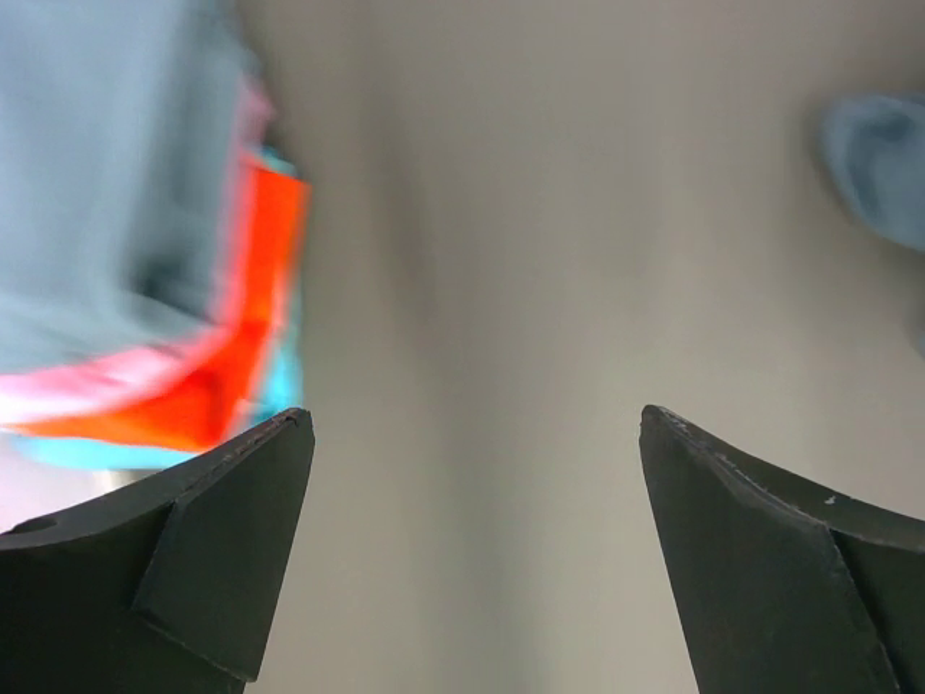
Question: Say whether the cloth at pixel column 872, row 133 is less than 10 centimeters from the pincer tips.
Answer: nope

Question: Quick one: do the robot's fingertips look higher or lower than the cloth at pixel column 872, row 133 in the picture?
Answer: lower

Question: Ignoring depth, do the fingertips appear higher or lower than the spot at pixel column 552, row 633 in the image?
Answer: higher

